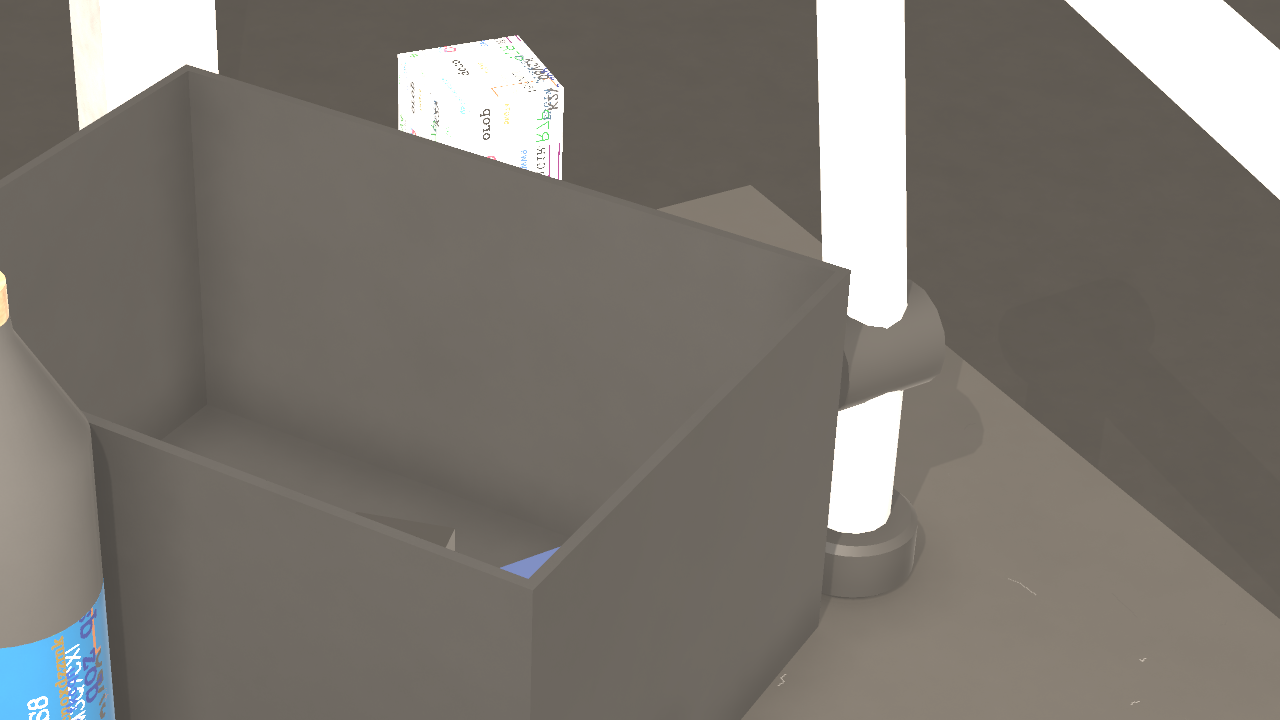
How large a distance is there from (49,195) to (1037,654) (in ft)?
1.854

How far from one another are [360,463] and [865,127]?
1.249ft

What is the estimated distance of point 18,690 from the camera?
120.1 centimetres

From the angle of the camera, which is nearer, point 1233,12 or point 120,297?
point 1233,12

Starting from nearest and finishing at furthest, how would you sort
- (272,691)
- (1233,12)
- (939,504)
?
(1233,12) → (272,691) → (939,504)

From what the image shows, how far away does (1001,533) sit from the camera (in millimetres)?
1547

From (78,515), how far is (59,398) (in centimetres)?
5.1

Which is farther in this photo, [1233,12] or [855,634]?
[855,634]

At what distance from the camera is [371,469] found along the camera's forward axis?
1571mm

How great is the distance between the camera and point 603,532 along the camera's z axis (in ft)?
3.859

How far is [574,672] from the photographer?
119.4 centimetres

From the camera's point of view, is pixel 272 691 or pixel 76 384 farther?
pixel 76 384

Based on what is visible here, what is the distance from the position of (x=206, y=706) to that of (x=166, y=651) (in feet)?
0.103

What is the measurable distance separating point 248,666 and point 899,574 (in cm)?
40.3

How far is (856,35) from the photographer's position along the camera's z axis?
4.433 feet

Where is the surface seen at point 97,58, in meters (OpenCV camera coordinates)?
(-0.658, -0.366, 3.371)

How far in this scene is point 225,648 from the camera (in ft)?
4.081

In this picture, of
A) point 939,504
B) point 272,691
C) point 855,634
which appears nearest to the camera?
point 272,691

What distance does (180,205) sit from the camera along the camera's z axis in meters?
1.535

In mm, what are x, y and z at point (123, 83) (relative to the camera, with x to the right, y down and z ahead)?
(-628, -336, 3381)

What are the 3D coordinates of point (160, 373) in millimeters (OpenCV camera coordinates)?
(-270, 8, 1567)

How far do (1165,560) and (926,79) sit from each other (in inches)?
93.66

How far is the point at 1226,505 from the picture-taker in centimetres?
302.4
